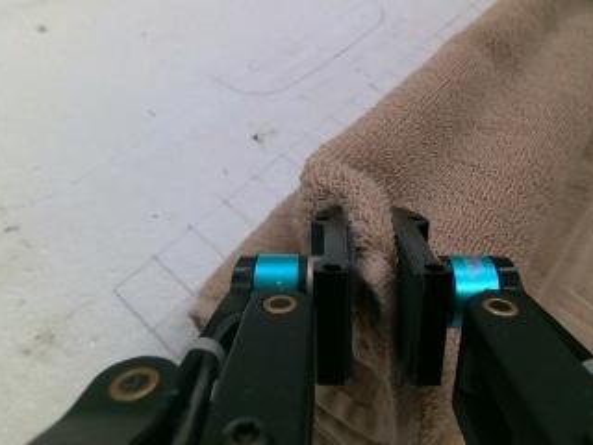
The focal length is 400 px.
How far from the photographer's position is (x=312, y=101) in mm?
229

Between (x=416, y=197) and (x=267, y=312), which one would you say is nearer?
(x=267, y=312)

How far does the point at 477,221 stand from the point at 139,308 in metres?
0.129

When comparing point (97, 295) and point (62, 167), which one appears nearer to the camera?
point (97, 295)

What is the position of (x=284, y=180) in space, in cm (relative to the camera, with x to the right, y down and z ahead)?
(-0.5, -2.0, 19.6)

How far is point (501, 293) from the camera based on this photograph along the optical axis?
0.071m

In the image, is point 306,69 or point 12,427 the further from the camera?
point 306,69

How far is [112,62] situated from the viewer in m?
0.236

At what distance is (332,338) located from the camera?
7.9 centimetres

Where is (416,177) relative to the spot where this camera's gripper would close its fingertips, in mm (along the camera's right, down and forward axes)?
(25, -23, 31)

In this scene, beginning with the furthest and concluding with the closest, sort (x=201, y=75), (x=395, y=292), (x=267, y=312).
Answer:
(x=201, y=75) > (x=395, y=292) > (x=267, y=312)

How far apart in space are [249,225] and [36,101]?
13.4 centimetres

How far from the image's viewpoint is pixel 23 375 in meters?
0.143

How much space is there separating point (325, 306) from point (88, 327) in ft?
0.373

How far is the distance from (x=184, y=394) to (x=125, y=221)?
0.137m

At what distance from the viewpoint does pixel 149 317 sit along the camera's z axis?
0.156m

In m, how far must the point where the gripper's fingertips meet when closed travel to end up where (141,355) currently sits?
0.093

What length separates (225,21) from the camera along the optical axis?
0.875ft

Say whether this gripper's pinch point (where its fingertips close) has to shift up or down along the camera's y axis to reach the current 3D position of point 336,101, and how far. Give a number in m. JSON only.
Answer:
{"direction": "up", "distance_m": 0.076}

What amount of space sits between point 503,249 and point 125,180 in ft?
0.533

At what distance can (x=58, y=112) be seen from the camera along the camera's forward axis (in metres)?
0.212

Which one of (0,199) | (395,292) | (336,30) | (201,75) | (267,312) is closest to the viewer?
(267,312)

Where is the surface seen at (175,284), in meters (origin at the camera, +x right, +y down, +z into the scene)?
(-0.048, 0.025, 0.164)

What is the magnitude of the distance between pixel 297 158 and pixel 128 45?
0.431 ft

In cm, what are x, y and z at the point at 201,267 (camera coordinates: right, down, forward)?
(-3.9, 1.9, 16.9)

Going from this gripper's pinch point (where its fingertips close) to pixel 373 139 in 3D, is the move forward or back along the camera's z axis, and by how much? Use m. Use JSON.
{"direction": "forward", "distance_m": 0.024}

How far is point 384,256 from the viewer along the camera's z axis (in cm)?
9.4
